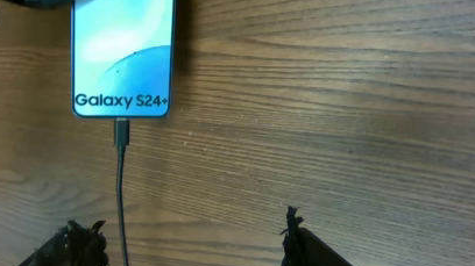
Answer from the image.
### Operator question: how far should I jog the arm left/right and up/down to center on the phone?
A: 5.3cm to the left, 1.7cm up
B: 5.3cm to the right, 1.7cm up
A

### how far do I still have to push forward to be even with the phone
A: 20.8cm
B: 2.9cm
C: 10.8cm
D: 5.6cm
A

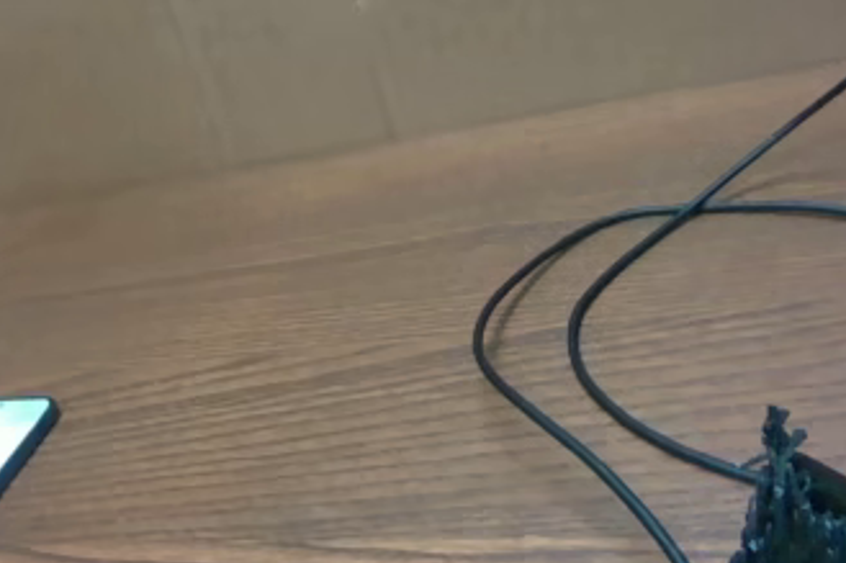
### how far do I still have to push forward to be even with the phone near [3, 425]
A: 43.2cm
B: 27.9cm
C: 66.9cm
B

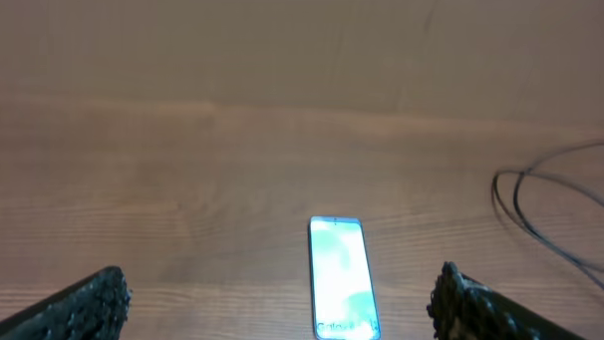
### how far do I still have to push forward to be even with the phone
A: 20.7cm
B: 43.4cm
A

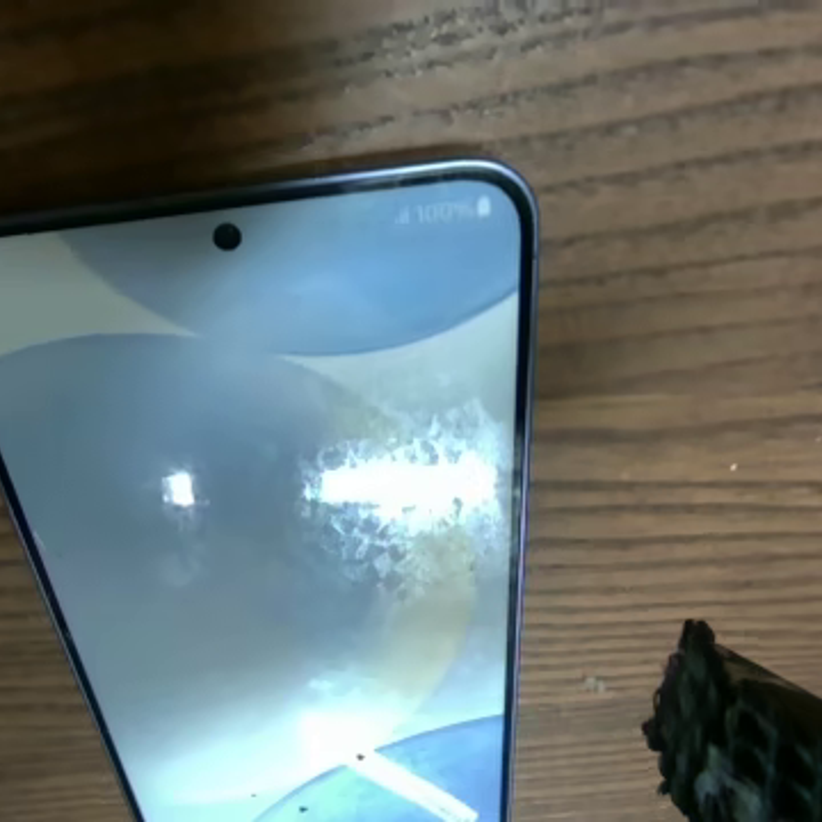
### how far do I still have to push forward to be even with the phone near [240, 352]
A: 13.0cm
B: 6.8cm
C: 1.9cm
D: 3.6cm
C

